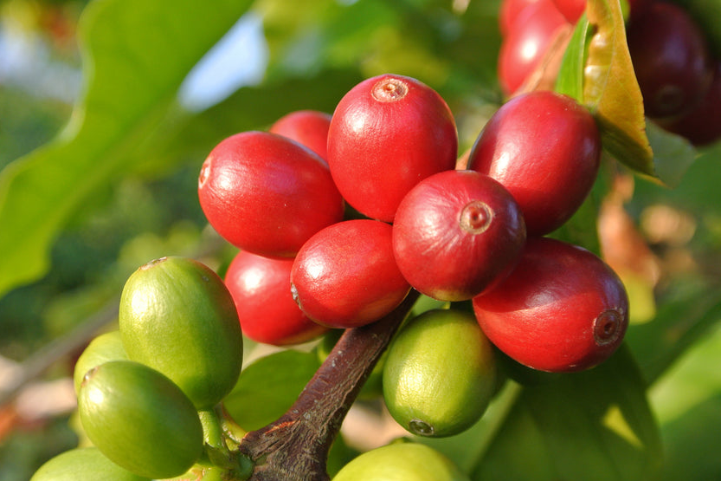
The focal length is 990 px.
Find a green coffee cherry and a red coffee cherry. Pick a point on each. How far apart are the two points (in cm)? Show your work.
Green coffee cherry: at (183, 327), depth ≈ 9.4 cm
Red coffee cherry: at (555, 308), depth ≈ 9.6 cm
Difference across the image ≈ 3.6 cm
Depth difference = 9.6 - 9.4 = 0.2 cm
Distance = √(difference across the image² + depth difference²) = √(3.6² + 0.2²) = 3.6 cm
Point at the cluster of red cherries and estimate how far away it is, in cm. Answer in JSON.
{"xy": [416, 220], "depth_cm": 9.2}
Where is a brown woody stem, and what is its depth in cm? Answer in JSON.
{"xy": [306, 431], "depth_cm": 9.7}
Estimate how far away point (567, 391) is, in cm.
12.8
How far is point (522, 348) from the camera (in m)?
0.098
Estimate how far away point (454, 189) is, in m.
0.091
